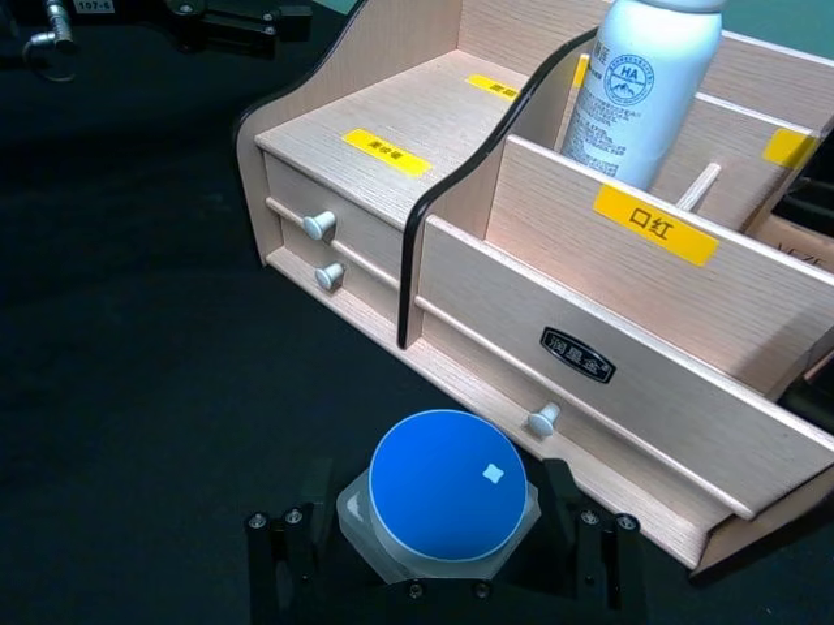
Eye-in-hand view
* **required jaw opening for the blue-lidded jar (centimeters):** 5.5
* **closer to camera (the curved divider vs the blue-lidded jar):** blue-lidded jar
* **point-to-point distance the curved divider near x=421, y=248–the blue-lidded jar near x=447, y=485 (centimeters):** 9.9
